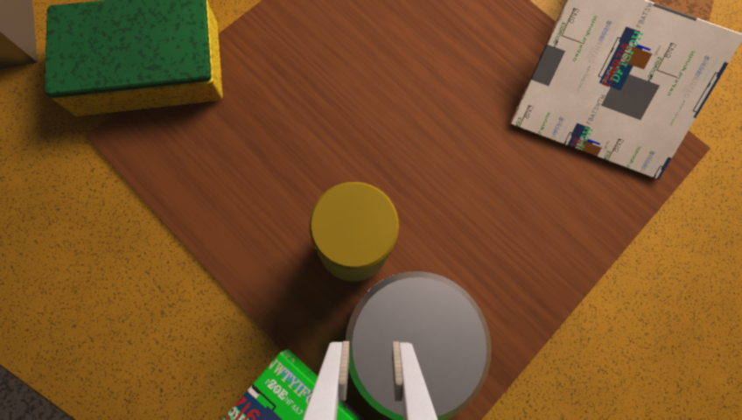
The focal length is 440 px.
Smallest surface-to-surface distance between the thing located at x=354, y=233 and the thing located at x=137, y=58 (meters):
0.121
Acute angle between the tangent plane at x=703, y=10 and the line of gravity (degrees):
90
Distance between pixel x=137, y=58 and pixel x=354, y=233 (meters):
0.194
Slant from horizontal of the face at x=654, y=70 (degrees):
33
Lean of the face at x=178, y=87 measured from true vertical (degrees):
0
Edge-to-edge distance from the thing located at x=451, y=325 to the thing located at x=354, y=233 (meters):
0.007
